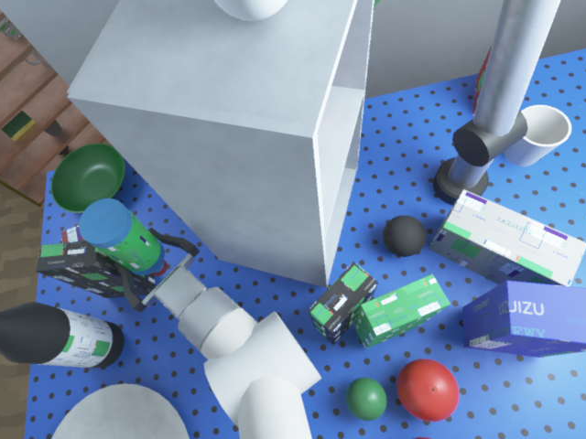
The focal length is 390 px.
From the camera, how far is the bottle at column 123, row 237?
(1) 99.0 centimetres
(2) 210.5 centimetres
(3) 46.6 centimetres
(3)
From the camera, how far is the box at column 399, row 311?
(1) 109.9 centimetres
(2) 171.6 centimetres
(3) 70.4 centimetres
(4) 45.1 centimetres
(4)
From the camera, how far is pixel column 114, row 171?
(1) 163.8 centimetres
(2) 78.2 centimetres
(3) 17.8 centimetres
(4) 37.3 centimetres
(2)
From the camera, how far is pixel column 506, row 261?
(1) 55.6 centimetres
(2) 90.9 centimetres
(1)
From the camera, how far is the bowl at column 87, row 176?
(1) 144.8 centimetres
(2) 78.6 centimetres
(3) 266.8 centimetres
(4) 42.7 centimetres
(2)
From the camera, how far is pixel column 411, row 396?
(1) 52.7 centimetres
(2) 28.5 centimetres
(1)
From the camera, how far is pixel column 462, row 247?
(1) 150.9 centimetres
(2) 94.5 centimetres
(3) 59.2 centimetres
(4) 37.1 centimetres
(3)
